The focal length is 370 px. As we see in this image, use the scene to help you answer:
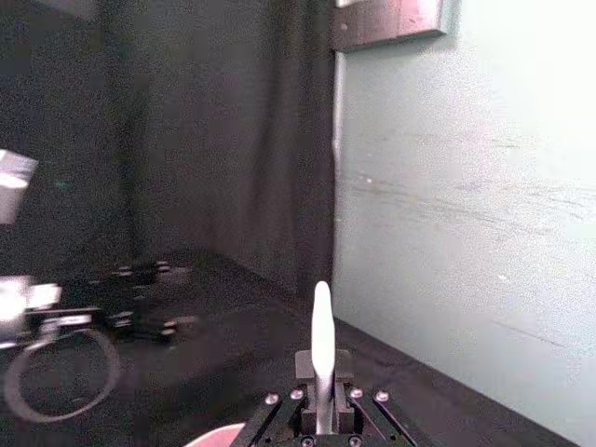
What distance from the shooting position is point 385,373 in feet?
1.47

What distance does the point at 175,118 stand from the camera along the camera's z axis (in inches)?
29.46

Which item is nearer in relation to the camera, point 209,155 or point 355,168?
point 209,155

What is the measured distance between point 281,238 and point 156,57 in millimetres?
474

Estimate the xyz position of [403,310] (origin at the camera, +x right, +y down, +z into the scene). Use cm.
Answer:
(23.8, 19.4, 82.1)

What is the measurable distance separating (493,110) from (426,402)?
19.43 inches

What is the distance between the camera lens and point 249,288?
0.67 m

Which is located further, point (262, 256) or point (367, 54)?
point (262, 256)

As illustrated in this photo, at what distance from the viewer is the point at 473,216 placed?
680 mm

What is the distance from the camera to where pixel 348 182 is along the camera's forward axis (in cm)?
88.6

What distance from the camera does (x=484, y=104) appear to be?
636 mm

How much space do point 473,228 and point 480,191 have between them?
0.233 feet

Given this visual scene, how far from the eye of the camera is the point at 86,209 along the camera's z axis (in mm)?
706

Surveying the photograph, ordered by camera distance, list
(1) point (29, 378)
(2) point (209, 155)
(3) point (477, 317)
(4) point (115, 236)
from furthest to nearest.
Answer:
(2) point (209, 155)
(4) point (115, 236)
(3) point (477, 317)
(1) point (29, 378)

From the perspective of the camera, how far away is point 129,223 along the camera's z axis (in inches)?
29.99

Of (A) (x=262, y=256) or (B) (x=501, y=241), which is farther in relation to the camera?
(A) (x=262, y=256)

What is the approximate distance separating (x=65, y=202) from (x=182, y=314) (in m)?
0.34

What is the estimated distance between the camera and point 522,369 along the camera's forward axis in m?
0.65

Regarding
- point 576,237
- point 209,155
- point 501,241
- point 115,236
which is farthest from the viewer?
point 209,155

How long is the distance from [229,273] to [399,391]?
0.42 meters

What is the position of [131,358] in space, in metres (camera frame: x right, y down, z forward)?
(-0.207, 0.167, 0.454)

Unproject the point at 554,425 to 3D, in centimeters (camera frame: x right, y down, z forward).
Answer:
(44.5, 34.8, 63.0)

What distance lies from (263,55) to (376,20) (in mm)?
245
